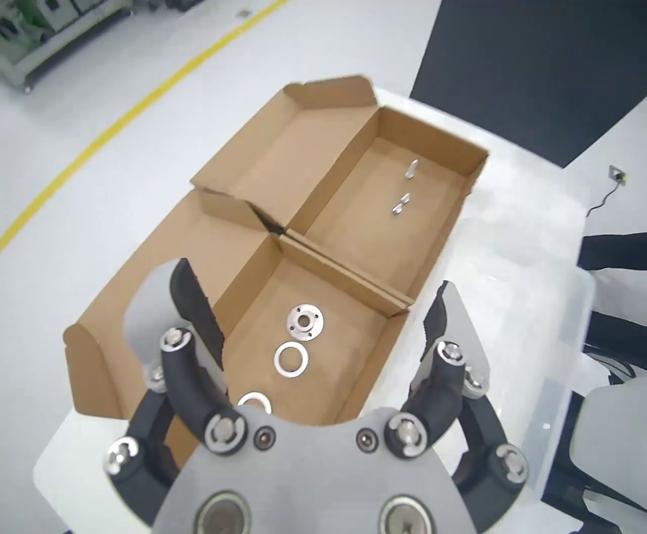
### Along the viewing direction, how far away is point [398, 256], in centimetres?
41.4 cm

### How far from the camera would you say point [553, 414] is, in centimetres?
28.9 cm

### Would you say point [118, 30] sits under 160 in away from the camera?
yep

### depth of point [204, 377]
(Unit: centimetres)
7.2 cm

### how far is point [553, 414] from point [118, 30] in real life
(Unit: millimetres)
3339 mm

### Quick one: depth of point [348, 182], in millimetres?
466 mm

